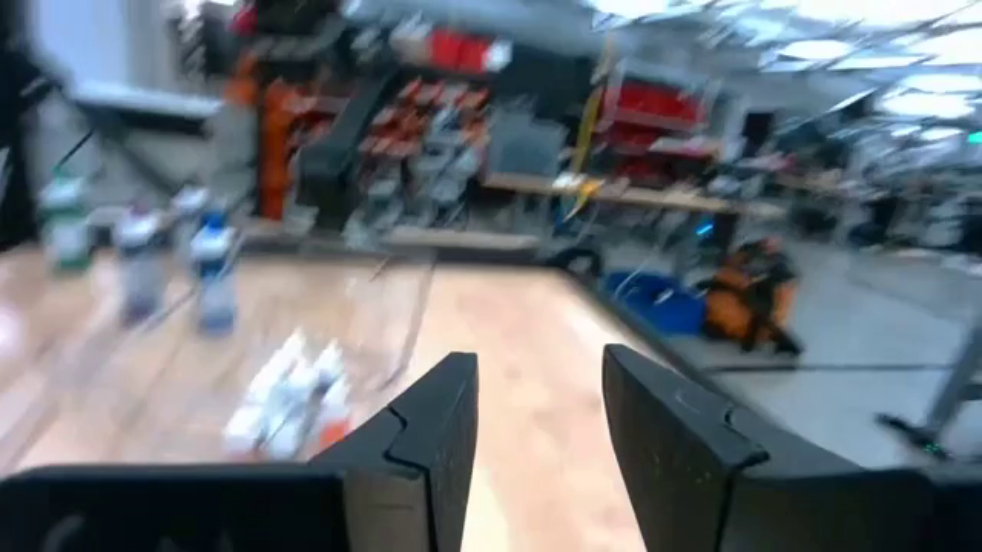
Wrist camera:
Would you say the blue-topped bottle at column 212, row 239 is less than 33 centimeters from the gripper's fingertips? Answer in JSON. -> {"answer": false}
